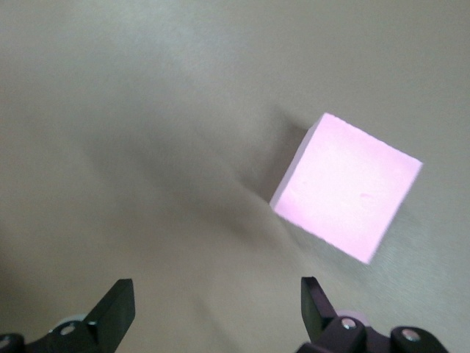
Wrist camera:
sideways and up-down gripper shift to the pink block seen at (345,185) (metres; count right and down as positive): (+0.071, -0.056)
